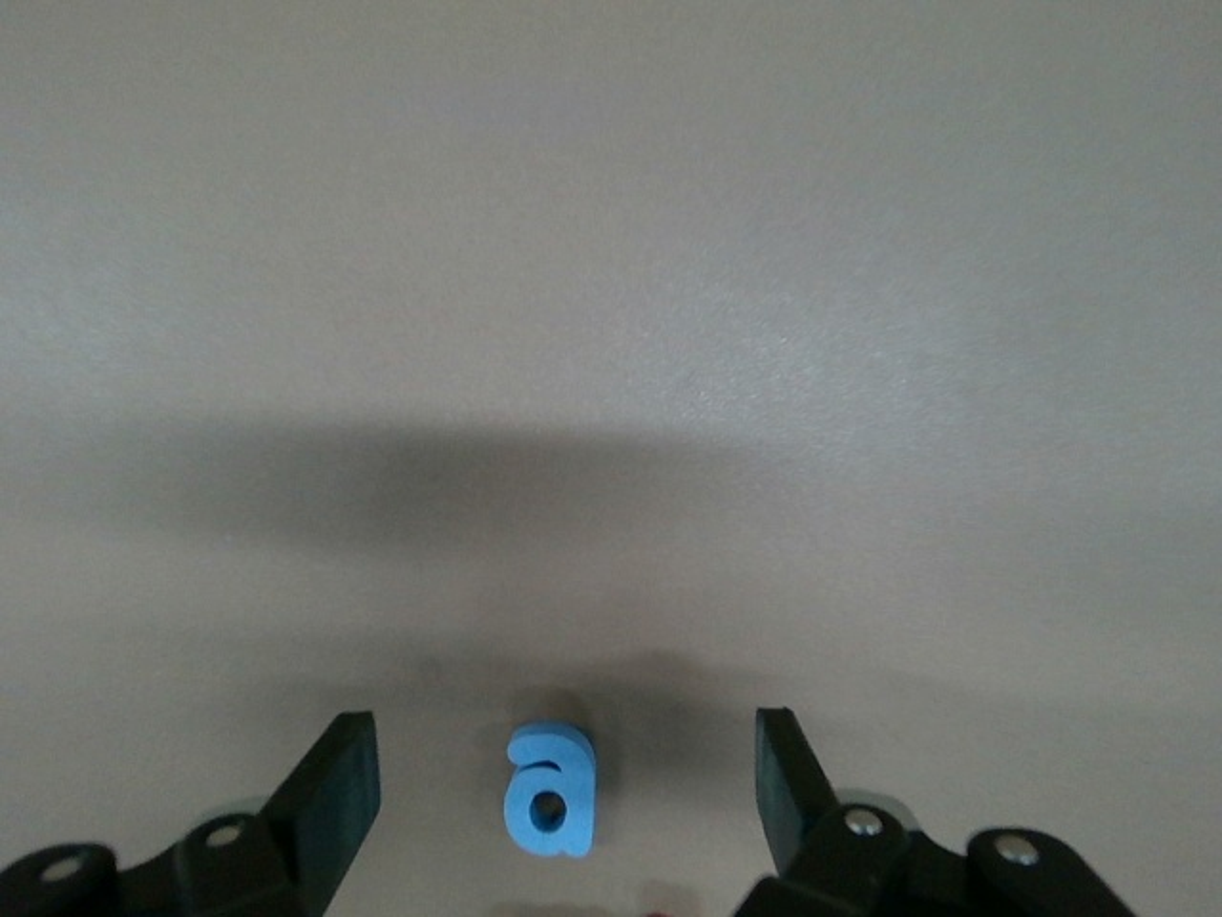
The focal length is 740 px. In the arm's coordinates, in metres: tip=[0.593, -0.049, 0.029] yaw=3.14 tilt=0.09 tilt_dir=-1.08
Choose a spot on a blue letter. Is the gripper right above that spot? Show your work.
Blue letter: at (548, 797)
Where the gripper would land: (579, 680)
Offset right in the image ≈ -0.009 m
Offset up in the image ≈ -0.032 m
Image right, in the arm's axes = (cos(yaw), sin(yaw)) = (cos(3.14), sin(3.14)) = (-1.000, 0.002)
Image up, in the arm's axes = (-sin(yaw), cos(yaw)) = (-0.002, -1.000)
Move = offset right × image right + offset up × image up = -0.009 × (-1.000, 0.002) + (-0.032) × (-0.002, -1.000) = (0.009, 0.032) m
New position = tip + move = (0.593, -0.049) + (0.009, 0.032) = (0.602, -0.017) m
Length of the move = √(0.009² + 0.032²) = 0.033 m
Lined up (within 0.02 m)? 0.033 ≥ 0.02, so no
